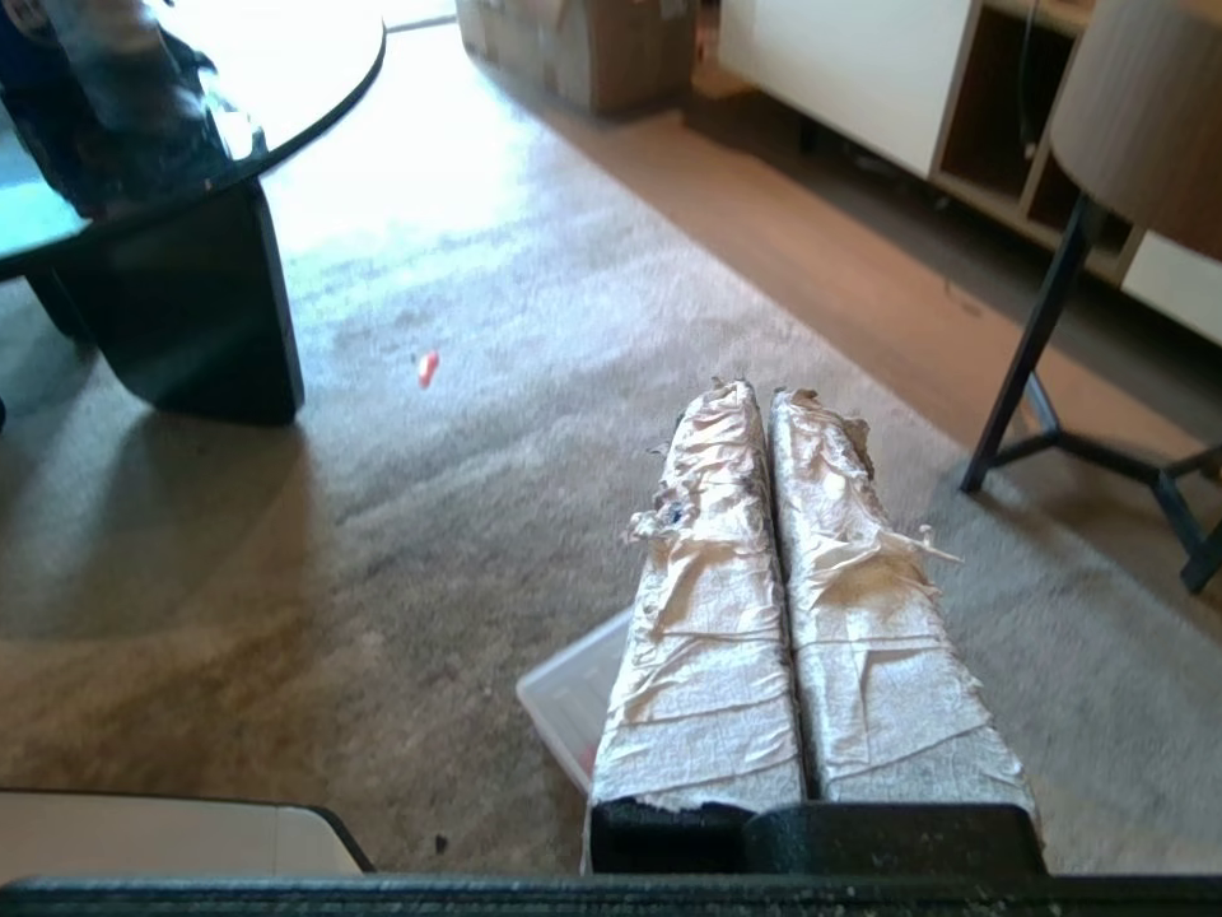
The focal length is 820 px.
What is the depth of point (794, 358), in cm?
121.3
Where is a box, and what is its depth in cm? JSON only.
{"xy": [606, 49], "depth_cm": 163.5}
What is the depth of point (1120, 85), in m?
0.654
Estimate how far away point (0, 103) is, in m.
0.725
